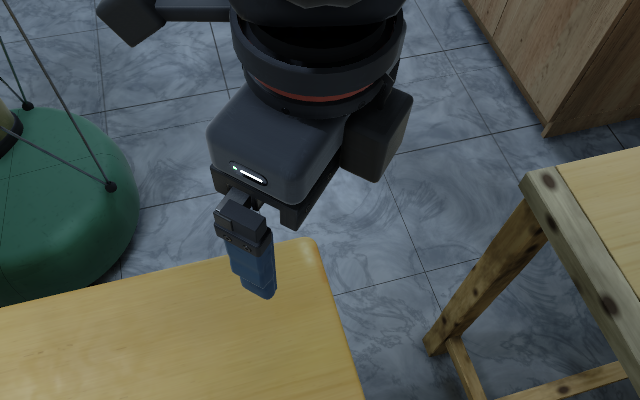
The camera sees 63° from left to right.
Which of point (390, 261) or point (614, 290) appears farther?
point (390, 261)

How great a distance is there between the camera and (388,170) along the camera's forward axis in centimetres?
161.1

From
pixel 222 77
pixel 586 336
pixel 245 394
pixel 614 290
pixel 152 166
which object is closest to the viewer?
pixel 245 394

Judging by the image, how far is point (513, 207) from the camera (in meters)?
1.559

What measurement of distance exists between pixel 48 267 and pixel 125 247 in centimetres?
22.5

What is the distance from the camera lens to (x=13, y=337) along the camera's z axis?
22.73 inches

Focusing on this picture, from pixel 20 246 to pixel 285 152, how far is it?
1.199 m

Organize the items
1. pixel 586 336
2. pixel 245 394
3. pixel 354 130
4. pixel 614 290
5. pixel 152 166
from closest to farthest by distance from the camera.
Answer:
1. pixel 354 130
2. pixel 245 394
3. pixel 614 290
4. pixel 586 336
5. pixel 152 166

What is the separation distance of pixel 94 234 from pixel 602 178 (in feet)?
3.597

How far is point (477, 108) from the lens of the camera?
1760mm

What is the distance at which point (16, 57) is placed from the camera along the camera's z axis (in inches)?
70.75

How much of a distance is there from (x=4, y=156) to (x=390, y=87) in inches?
54.22

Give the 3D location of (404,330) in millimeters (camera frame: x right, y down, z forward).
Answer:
(220, 339, 1348)

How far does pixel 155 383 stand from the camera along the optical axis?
1.831ft

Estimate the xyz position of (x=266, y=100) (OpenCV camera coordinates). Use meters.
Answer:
(-0.022, -0.041, 0.216)

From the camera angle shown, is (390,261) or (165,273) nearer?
(165,273)

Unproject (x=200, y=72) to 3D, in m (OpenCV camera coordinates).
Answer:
(-0.414, -0.441, 1.795)

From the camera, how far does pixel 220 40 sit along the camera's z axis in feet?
6.173

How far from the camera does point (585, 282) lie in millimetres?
637

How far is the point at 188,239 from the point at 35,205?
1.285 feet

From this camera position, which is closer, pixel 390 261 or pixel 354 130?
pixel 354 130

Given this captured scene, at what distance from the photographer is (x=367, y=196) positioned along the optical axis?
1558 mm

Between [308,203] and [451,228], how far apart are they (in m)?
1.336
